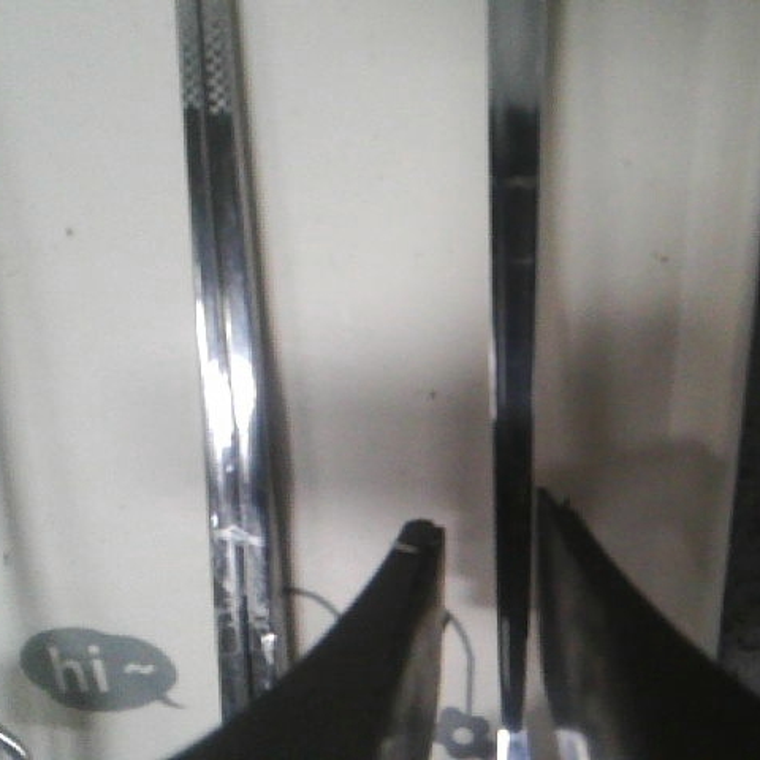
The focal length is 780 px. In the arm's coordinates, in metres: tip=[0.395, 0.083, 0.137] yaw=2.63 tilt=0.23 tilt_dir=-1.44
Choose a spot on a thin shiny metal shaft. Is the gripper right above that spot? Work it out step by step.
Thin shiny metal shaft: pixel (247, 566)
Spot straight below the gripper: (512, 531)
Error right in the picture ~ -0.049 m
Error up in the picture ~ -0.009 m
Picture right, in the arm's axes = (cos(yaw), sin(yaw)) = (cos(2.63), sin(2.63)) = (-0.872, 0.490)
Picture up, in the arm's axes = (-sin(yaw), cos(yaw)) = (-0.490, -0.872)
Move = error right * picture right + error up * picture up = -0.049 * (-0.872, 0.490) + (-0.009) * (-0.490, -0.872) = (0.047, -0.016) m
New position = tip + move = (0.395, 0.083) + (0.047, -0.016) = (0.442, 0.067) m
Distance to move = sqrt(0.047**2 + (-0.016)**2) = 0.050 m
Lined up (within 0.02 m)? 0.050 >= 0.02, so no
